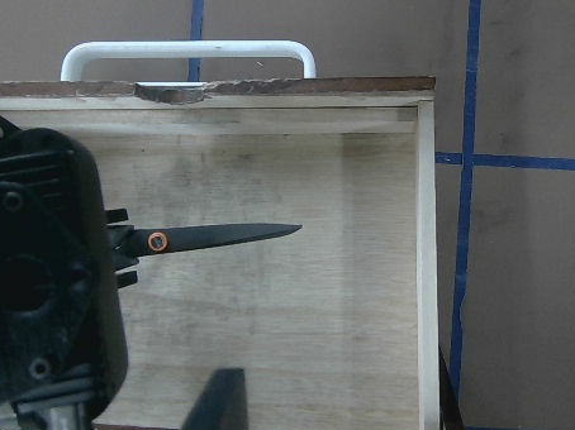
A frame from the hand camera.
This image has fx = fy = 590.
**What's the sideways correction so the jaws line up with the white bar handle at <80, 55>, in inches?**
Maybe 8.1 in left.

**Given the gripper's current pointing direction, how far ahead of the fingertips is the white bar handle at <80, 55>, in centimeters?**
Close to 22.8 cm.

